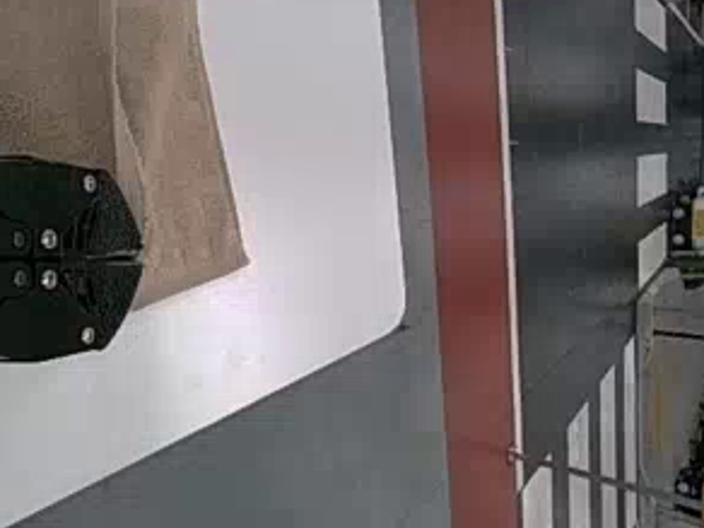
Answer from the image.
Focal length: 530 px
Question: Which of the spot at pixel x=442, y=302 or the spot at pixel x=367, y=468 is the shorter distance from the camera? Answer in a sentence.
Answer: Checking the spot at pixel x=442, y=302 against the spot at pixel x=367, y=468, the one with less depth is the spot at pixel x=367, y=468.

Question: Are the camera and the spot at pixel x=541, y=437 less than 6.8 m apart? (Y/N)
Answer: Y

Question: Looking at this photo, what's the depth of the spot at pixel x=3, y=435? Answer in a sentence.
Answer: From where the picture was taken, the spot at pixel x=3, y=435 is about 0.30 m away.

Question: Say the depth of the spot at pixel x=594, y=396. Answer in a sentence.
Answer: From the viewpoint of this photo, the spot at pixel x=594, y=396 is 4.66 m away.

Question: distance the spot at pixel x=367, y=468 and the spot at pixel x=3, y=435
Answer in a sentence.
Answer: The segment joining the spot at pixel x=367, y=468 and the spot at pixel x=3, y=435 has a length of 1.85 m.

Question: How far does the camera sit from the spot at pixel x=507, y=155? Answer in a sentence.
Answer: The distance between the lens and the spot at pixel x=507, y=155 is 2.99 m.

Question: Depth reading at the spot at pixel x=478, y=391? Answer in a sentence.
Answer: The spot at pixel x=478, y=391 appears at a camera distance of 2.78 m.

Question: I'd like to know the distance between the spot at pixel x=594, y=396 and the spot at pixel x=478, y=391. Answer in a sentence.
Answer: The distance separating the spot at pixel x=594, y=396 and the spot at pixel x=478, y=391 is roughly 2.41 m.

